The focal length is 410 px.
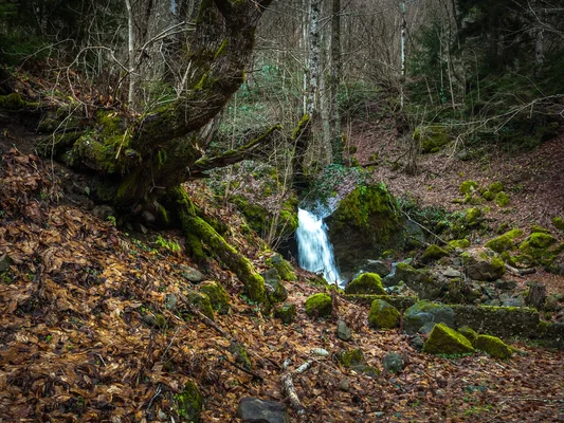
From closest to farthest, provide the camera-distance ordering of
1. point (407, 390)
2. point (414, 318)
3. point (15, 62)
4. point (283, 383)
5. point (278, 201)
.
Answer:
point (283, 383)
point (407, 390)
point (15, 62)
point (414, 318)
point (278, 201)

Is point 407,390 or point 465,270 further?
point 465,270

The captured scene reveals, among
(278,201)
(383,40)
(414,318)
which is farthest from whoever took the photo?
(383,40)

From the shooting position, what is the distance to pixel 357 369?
555 cm

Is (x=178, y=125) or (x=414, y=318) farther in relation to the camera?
(x=414, y=318)

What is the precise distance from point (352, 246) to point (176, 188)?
7.98 meters

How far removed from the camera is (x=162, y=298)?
4762 millimetres

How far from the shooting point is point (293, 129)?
42.6 ft

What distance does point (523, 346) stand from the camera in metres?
7.16

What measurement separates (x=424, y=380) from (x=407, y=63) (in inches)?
831

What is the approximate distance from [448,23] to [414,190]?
11638 millimetres

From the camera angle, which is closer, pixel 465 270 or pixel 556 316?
pixel 556 316

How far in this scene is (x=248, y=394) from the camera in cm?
398

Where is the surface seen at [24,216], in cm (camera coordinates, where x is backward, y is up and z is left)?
(-455, -5, 280)

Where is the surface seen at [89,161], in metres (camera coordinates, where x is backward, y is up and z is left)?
(-5.41, 0.66, 2.51)

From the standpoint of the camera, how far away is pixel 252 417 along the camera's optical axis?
3.56 metres

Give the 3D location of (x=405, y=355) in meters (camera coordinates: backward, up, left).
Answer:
(-6.06, -2.16, -1.85)

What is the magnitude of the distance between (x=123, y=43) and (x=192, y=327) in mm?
7144

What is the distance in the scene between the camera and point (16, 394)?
2.72m

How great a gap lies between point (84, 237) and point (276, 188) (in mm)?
7971

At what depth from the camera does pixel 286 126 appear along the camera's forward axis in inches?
542

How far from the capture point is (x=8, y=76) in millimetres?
6032

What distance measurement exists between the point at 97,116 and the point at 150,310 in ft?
9.63
